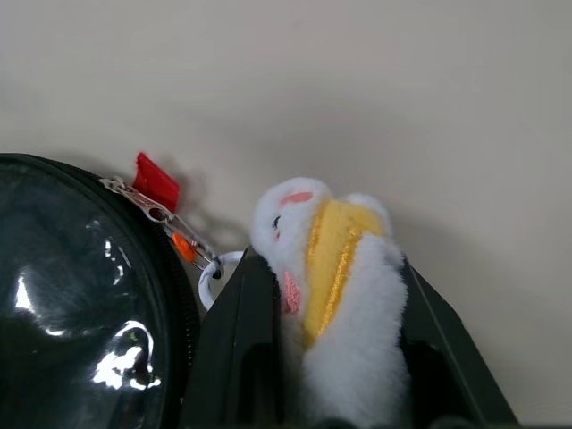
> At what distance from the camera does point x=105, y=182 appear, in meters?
0.123
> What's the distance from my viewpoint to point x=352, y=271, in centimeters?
6.5
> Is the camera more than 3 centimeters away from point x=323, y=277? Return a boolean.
True
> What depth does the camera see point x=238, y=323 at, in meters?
0.062
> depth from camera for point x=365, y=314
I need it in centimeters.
6.1
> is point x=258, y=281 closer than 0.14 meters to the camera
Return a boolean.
True
